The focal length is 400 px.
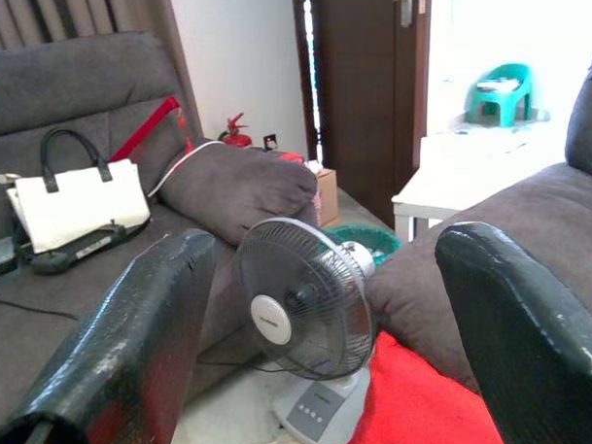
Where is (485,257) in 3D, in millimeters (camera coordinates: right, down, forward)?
(39, 7, 81)

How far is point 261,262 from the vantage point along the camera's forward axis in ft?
2.493

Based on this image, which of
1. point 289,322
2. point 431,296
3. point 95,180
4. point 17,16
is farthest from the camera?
point 17,16

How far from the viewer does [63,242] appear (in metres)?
0.943

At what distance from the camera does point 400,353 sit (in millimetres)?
530

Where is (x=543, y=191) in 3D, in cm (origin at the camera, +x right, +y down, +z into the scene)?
(48.4, -5.9, 76.2)

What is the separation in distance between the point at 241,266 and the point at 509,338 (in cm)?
74.7

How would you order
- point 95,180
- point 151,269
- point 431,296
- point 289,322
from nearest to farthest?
point 151,269, point 431,296, point 289,322, point 95,180

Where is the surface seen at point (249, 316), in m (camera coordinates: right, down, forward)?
(-0.093, 0.188, 0.789)

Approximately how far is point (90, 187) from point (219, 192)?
33.4cm

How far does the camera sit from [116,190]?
1.034 metres

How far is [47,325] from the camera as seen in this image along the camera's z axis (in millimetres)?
760

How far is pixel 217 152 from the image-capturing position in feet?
3.853

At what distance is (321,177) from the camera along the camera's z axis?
4.296 feet

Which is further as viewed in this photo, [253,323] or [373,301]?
[253,323]

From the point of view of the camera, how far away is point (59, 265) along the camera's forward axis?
84.6 cm

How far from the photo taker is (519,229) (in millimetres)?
618

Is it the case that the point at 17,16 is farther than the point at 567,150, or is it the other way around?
the point at 17,16

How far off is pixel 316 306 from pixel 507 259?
65.1 centimetres

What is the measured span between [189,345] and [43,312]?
855 millimetres

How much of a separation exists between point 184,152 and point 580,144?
105.0 cm

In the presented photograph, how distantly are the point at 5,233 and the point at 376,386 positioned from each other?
3.195ft

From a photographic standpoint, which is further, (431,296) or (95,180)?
(95,180)
